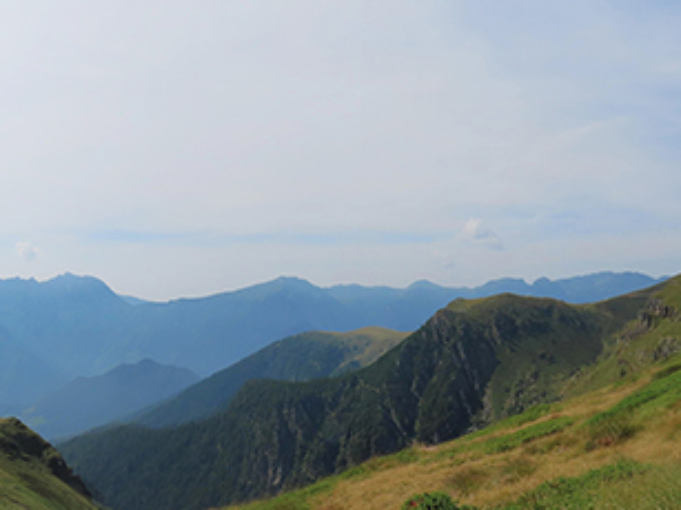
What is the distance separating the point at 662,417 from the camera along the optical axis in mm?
19475

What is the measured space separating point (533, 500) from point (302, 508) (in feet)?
56.3

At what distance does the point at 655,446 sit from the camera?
51.7 feet

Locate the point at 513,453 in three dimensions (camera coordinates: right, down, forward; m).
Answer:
(6.90, 7.49, 23.96)

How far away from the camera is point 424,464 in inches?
1193

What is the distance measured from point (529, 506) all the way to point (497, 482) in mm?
6655

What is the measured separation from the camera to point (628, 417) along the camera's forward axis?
21.2 meters

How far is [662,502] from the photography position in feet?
21.6

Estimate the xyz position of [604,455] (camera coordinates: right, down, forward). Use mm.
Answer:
(7683, 5651, 17468)

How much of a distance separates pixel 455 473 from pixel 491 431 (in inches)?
645

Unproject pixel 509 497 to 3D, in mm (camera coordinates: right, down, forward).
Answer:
(4261, 5798, 15163)

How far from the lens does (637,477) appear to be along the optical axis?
10.5 meters

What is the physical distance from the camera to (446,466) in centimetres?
2667

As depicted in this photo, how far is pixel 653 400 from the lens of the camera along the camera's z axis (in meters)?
23.7

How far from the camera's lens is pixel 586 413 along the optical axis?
95.0 feet
